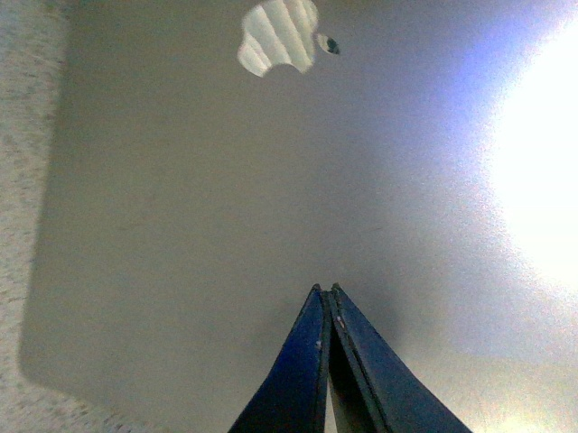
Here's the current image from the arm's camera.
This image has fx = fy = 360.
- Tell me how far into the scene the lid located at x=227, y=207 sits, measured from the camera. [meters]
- 0.130 m.
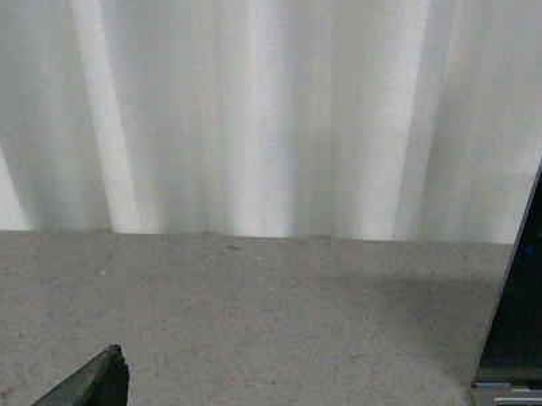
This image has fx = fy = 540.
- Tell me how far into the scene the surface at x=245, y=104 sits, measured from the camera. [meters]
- 0.559 m.
